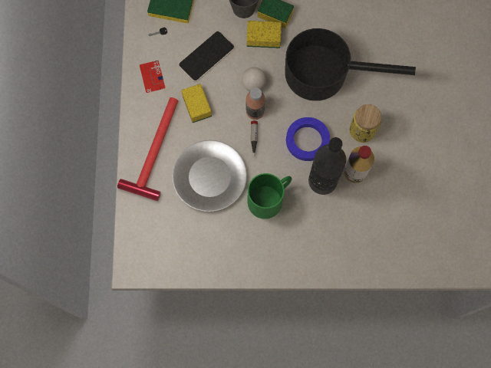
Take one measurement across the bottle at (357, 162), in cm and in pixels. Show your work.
Actual span: about 5.6 cm
Edges: (348, 158), (369, 169)
Span in pixels = sqrt((369 - 348)^2 + (169 - 158)^2) = 24 px
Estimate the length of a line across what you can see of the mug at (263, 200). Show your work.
Actual span: about 11.9 cm
Edges: (257, 217), (273, 174)
Span in pixels = sqrt((273 - 257)^2 + (217 - 174)^2) = 46 px
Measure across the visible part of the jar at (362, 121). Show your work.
Actual span: about 7.0 cm
Edges: (353, 117), (377, 129)
Span in pixels = sqrt((377 - 353)^2 + (129 - 117)^2) = 27 px
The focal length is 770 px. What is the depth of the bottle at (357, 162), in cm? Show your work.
Depth = focal length * actual span / span in pixels = 770 * 5.6 / 24 = 179.7 cm
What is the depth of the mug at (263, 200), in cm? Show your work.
Depth = focal length * actual span / span in pixels = 770 * 11.9 / 46 = 199.2 cm
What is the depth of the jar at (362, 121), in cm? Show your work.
Depth = focal length * actual span / span in pixels = 770 * 7.0 / 27 = 199.6 cm
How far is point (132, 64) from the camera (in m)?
2.10
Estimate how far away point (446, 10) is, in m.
2.14
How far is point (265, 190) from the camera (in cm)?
199.5
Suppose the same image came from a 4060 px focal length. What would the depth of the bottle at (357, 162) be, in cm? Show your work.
Depth = focal length * actual span / span in pixels = 4060 * 5.6 / 24 = 947.3 cm
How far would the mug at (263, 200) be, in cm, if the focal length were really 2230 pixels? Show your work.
Depth = focal length * actual span / span in pixels = 2230 * 11.9 / 46 = 576.9 cm
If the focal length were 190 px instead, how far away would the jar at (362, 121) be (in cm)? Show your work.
Depth = focal length * actual span / span in pixels = 190 * 7.0 / 27 = 49.3 cm
